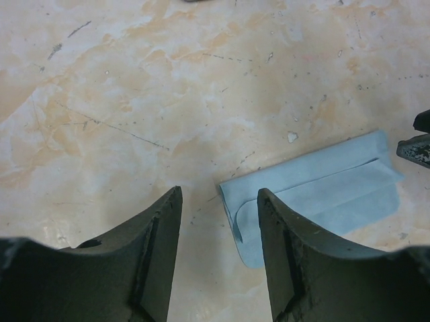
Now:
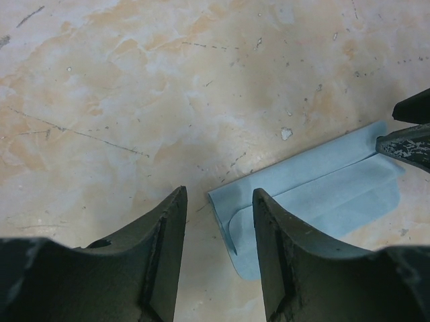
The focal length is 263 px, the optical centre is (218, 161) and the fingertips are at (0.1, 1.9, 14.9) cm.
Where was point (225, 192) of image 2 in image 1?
[234, 185]
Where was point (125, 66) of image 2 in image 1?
[154, 72]
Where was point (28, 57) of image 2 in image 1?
[74, 61]
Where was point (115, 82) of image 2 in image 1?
[144, 84]
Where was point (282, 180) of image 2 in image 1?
[287, 178]
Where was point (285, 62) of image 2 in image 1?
[293, 74]
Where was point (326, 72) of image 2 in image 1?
[331, 84]
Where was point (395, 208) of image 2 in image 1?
[394, 212]
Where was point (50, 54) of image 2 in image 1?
[92, 60]
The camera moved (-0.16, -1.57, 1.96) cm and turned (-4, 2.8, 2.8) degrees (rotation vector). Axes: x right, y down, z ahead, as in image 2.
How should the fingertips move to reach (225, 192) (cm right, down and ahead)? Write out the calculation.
In image 1: (234, 185)
Lens distortion: small
Without the rotation = (234, 185) rotated by (4, -2.8, -2.8) degrees = (222, 166)
Shift in y = 166 - 192 = -26 px
Pixels from centre = 166 - 161 = 5 px
Depth = (focal length * move down - pixels from centre * move ahead) / shift = (263 * (-1.57) - 5 * 1.96) / (-26) = (-412.91 - 9.8) / (-26) = -422.71 / (-26) = 16.3 cm
Right of the camera = (x - centre x) * depth / focal length = (225 - 218) * 16.3 / 263 = 0.4 cm
Down from the camera = (y - centre y) * depth / focal length = (192 - 161) * 16.3 / 263 = 1.9 cm
Offset = (right, down, depth) - fingertips = (0.4, 1.9, 16.3) - (0.1, 1.9, 14.9) = (0.3, 0.0, 1.4) cm
Between the fingers? maybe
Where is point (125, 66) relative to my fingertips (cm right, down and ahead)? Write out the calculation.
In image 1: (154, 72)
Lens distortion: small
Without the rotation = (154, 72) rotated by (4, -2.8, -2.8) degrees = (133, 53)
Shift in y = 53 - 66 = -13 px
Pixels from centre = 53 - 161 = -108 px
Depth = (focal length * move down - pixels from centre * move ahead) / shift = (263 * (-1.57) - (-108) * 1.96) / (-13) = (-412.91 - (-211.68)) / (-13) = -201.23 / (-13) = 15.5 cm
Right of the camera = (x - centre x) * depth / focal length = (125 - 218) * 15.5 / 263 = -5.5 cm
Down from the camera = (y - centre y) * depth / focal length = (66 - 161) * 15.5 / 263 = -5.6 cm
Offset = (right, down, depth) - fingertips = (-5.5, -5.6, 15.5) - (0.1, 1.9, 14.9) = (-5.6, -7.5, 0.6) cm
Between the fingers? no
